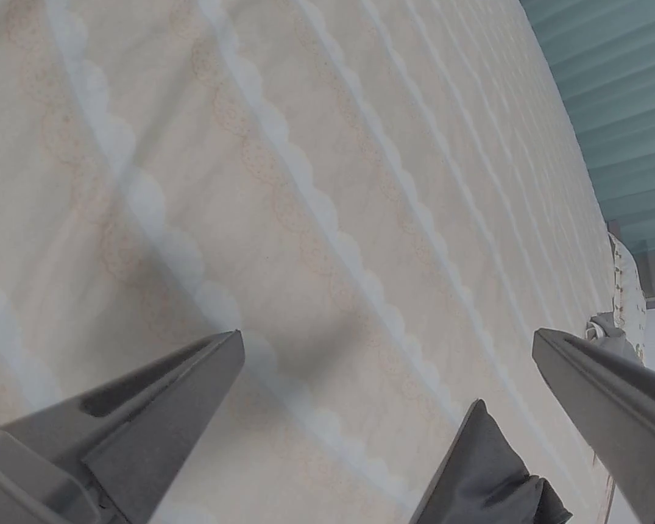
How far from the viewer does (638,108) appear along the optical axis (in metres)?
0.881

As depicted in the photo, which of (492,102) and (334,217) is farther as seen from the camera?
(492,102)

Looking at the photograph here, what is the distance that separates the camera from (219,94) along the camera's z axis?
0.143m

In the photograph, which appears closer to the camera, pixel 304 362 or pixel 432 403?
pixel 304 362

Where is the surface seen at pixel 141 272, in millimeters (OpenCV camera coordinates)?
(-75, 7, 124)

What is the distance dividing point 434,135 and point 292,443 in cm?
25.2

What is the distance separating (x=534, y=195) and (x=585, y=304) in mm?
371

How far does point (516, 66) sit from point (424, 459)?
68.4 cm

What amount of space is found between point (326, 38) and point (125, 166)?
15.6 centimetres

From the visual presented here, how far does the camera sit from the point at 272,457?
0.495ft

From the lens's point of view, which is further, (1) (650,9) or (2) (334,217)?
(1) (650,9)

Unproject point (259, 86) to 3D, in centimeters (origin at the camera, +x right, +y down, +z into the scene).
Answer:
(-4.0, -9.3, 15.6)

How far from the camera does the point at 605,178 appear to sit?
3.919 ft

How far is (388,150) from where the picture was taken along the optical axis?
0.708ft

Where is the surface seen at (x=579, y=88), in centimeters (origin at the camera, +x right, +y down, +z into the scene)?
(116.1, -75.3, 101.5)

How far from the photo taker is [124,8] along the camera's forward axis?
0.110 meters

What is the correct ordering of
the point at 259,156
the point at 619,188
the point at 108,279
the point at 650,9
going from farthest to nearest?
the point at 619,188 > the point at 650,9 > the point at 259,156 > the point at 108,279

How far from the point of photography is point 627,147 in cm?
102.4

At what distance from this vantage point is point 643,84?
2.634ft

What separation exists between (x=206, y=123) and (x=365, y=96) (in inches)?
4.69

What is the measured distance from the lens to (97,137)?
11.2 cm

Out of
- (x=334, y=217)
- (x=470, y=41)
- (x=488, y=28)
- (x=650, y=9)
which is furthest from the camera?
(x=650, y=9)

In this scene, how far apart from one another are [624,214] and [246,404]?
196.5 centimetres
